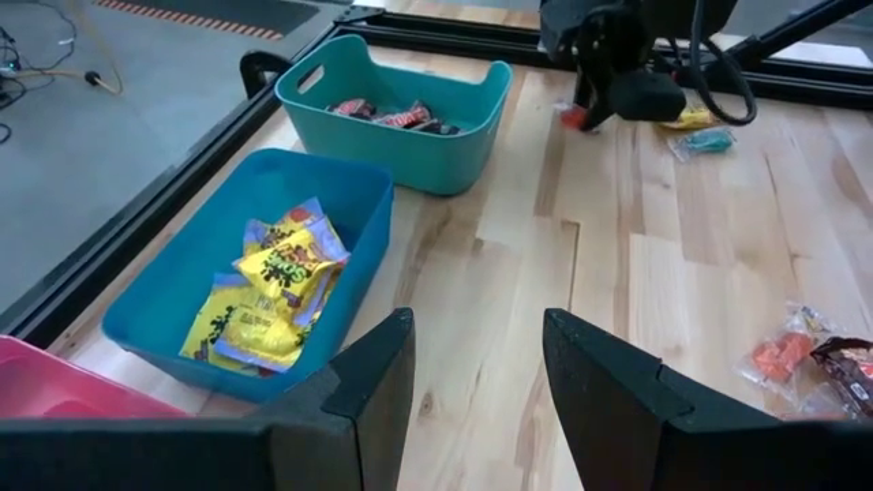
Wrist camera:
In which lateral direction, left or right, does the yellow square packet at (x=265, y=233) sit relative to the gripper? left
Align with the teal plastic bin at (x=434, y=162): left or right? left
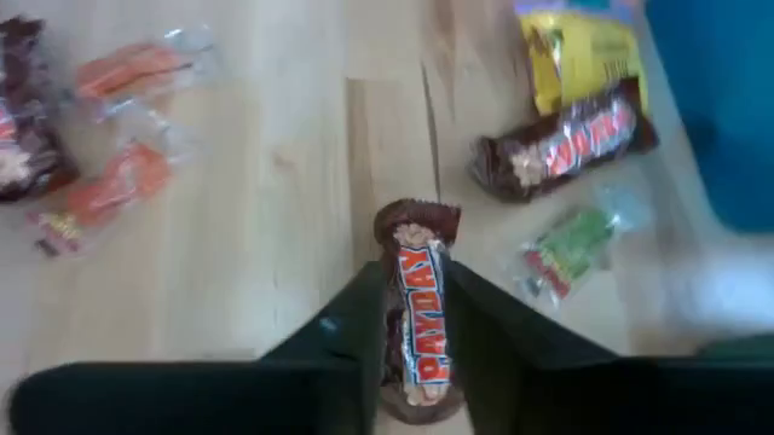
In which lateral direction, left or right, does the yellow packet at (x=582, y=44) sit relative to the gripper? right
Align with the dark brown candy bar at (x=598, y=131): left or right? right
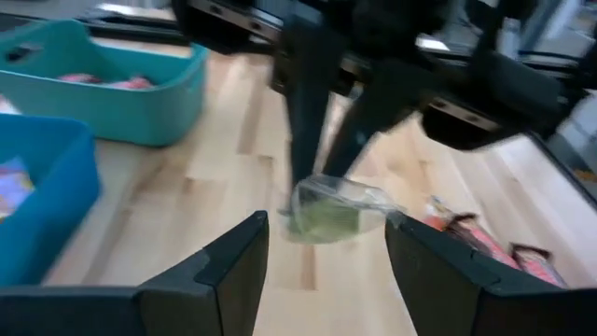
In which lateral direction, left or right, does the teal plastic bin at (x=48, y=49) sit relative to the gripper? left
